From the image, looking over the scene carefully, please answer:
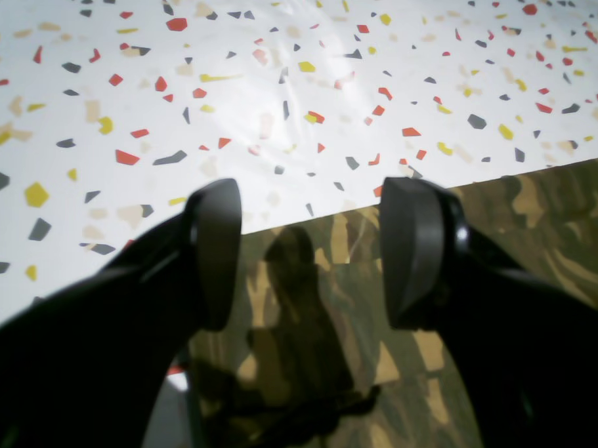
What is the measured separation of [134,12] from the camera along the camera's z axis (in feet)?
0.84

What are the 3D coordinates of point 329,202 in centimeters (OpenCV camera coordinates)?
(1.9, -1.3, 21.9)

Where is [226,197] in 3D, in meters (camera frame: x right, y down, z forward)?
(-0.020, -0.007, 0.102)

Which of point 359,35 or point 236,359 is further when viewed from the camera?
point 359,35

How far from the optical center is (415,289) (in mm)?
80

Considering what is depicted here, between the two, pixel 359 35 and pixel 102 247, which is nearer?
pixel 102 247

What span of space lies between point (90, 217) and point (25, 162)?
5.1 cm

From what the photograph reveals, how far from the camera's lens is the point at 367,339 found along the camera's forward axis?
18.3 centimetres

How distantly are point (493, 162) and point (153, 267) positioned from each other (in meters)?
0.24

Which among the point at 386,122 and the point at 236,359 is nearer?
the point at 236,359

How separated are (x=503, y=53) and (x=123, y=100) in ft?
0.96

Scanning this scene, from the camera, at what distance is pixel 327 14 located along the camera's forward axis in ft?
0.92

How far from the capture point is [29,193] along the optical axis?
0.20m

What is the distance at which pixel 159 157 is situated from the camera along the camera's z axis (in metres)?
0.22

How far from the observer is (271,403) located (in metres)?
0.17

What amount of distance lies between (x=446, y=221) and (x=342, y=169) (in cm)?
15.4

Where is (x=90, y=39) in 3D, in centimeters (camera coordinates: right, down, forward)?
(-13.7, -12.2, 24.4)

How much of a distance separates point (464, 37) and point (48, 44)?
0.30 m

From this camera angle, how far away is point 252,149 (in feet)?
0.74

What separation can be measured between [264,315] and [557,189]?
207 mm

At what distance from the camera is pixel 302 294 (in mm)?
191
